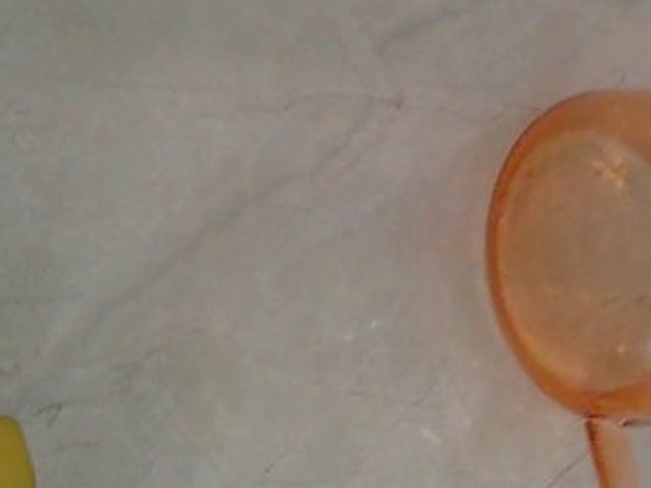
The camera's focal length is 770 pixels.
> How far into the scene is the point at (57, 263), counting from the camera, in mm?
Roughly 185 mm.
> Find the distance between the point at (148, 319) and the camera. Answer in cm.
That's 19.2 cm.
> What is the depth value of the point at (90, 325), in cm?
18.7 cm or so.
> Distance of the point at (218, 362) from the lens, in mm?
About 198 mm from the camera.
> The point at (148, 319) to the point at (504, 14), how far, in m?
They're about 0.144 m apart.
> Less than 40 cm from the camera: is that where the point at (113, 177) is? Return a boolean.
True
